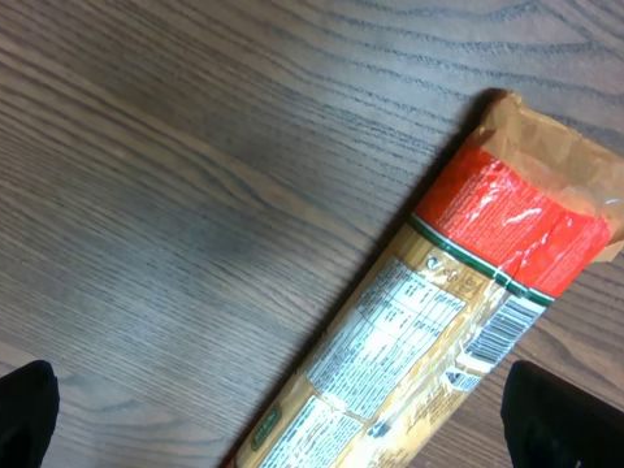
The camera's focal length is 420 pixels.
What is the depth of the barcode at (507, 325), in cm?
20.2
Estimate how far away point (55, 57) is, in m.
0.193
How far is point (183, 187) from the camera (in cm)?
21.3
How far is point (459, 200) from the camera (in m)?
0.184
